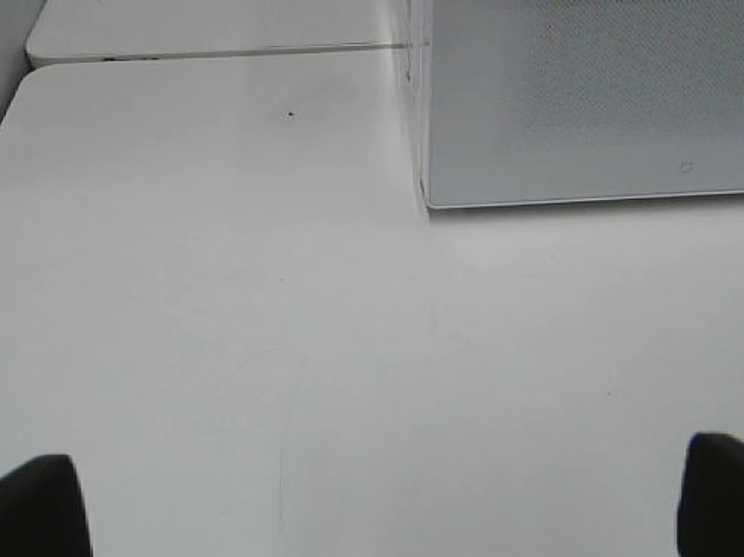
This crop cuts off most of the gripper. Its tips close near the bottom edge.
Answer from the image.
(1) Is the white microwave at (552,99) leftward or rightward of the gripper?
Solution: right
(2) gripper pushed 800 millimetres where it points... still short of the white microwave? Return a boolean.
Solution: false
(3) In the wrist image, what vertical offset does the white microwave have from the end effector's pointing axis (millimetres)? A rough figure will do.
Solution: up 41
